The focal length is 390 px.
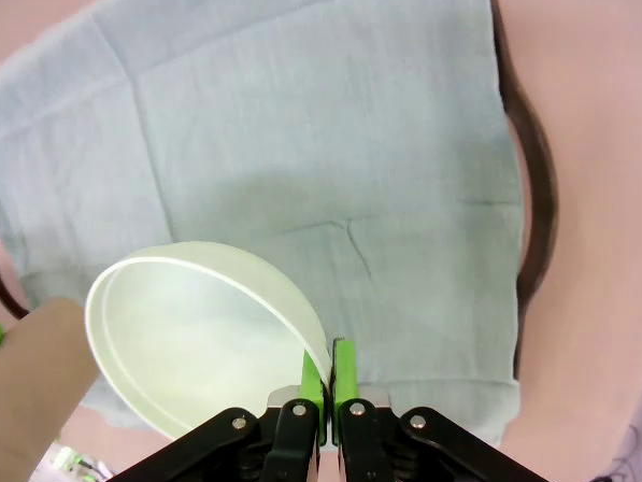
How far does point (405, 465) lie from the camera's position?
9.7 centimetres

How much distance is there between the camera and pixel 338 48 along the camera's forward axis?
0.559ft

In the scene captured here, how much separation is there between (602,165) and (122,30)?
279 millimetres

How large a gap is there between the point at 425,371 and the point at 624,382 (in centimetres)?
14.3

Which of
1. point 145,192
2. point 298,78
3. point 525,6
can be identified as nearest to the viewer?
point 525,6

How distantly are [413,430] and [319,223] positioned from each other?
128mm

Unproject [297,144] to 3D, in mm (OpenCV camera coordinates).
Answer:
(-12, -49, 194)

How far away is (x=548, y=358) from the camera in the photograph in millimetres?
203

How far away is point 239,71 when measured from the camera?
188 mm

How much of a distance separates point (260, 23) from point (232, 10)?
0.062 feet

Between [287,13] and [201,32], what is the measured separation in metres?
0.05

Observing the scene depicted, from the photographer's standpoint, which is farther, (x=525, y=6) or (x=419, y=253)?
(x=419, y=253)

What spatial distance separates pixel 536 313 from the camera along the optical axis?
195 millimetres

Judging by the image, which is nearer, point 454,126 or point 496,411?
point 454,126

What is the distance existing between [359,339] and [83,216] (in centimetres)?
22.1

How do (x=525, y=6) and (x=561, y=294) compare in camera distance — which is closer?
(x=525, y=6)

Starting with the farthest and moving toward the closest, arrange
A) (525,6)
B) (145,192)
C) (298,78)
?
(145,192) > (298,78) > (525,6)

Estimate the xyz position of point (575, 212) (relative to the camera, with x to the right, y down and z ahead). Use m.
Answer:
(0.128, -0.016, 0.169)

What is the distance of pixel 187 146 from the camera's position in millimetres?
214

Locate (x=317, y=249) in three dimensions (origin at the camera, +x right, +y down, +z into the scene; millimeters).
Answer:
(-2, 4, 214)

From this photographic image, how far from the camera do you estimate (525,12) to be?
138mm

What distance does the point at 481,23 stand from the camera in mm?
145

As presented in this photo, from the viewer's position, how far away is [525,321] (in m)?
0.20
